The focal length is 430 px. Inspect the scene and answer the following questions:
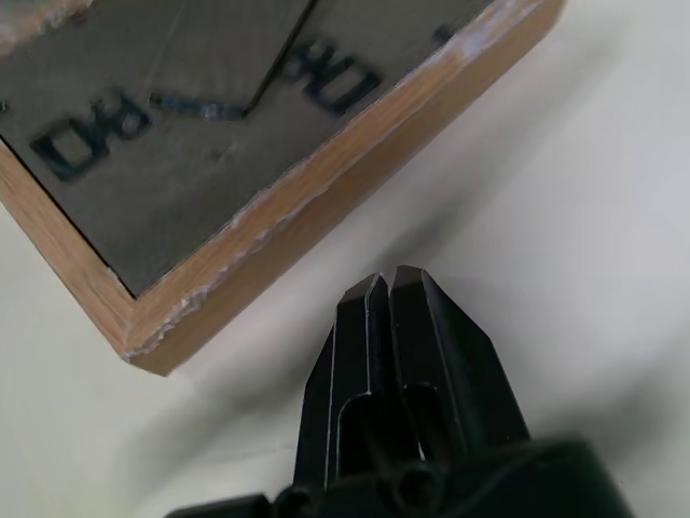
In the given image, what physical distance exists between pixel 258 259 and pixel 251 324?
0.072ft

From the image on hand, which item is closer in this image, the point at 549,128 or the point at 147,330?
the point at 147,330

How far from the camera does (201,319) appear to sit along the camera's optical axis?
0.104 metres

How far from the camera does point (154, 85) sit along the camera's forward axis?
0.131 m

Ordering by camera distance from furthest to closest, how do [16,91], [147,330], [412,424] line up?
[16,91] > [147,330] > [412,424]

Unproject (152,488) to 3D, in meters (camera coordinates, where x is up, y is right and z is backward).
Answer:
(-0.058, -0.047, -0.106)

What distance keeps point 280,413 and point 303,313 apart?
0.027m

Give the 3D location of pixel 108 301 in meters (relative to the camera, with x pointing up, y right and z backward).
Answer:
(-0.010, -0.054, -0.099)

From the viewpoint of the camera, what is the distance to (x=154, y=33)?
5.54 inches

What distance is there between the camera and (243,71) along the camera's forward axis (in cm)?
12.9

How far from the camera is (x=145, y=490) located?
105 mm

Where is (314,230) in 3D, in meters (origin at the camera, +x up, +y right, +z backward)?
(0.008, -0.007, -0.117)

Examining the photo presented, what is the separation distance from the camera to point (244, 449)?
108mm

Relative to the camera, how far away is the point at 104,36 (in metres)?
0.142

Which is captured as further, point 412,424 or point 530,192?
point 530,192

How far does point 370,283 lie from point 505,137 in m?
0.085

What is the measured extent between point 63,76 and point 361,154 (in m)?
0.102

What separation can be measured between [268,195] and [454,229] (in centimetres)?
5.7

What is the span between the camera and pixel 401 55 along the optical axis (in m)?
0.123

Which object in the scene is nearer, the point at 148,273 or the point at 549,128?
the point at 148,273

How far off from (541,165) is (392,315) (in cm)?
9.4

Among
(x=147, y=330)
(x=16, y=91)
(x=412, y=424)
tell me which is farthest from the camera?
(x=16, y=91)

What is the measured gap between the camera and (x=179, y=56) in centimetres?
13.5
